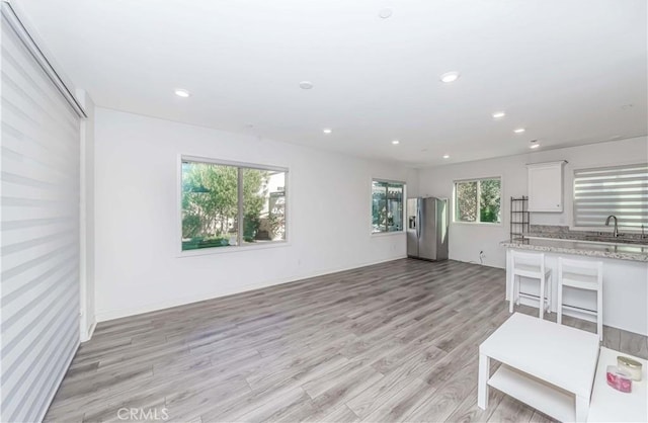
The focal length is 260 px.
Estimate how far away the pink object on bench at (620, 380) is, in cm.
155.0
